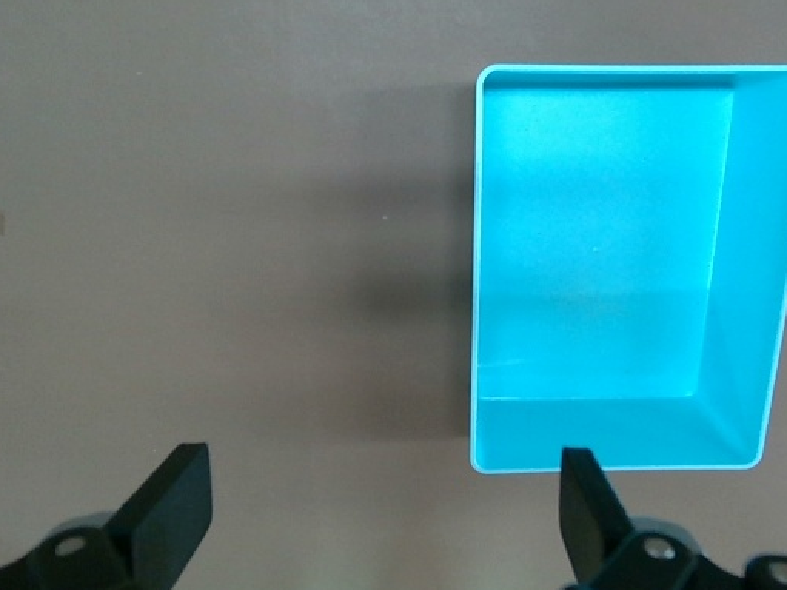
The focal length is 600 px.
Which way is the teal bin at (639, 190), left or right of the gripper jaws? -> Right.
How far ahead, along the approach direction, is the teal bin from the gripper fingers? -> 37.2 centimeters.
Looking through the wrist camera, do I go up or down to face the teal bin head-on? -> Up.
